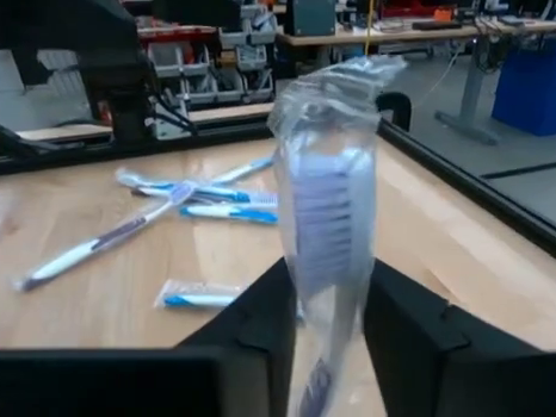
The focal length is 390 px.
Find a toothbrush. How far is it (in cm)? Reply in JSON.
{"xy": [111, 238], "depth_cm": 37.0}
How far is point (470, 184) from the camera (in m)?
0.43
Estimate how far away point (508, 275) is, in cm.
31.9
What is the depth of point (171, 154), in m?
0.55
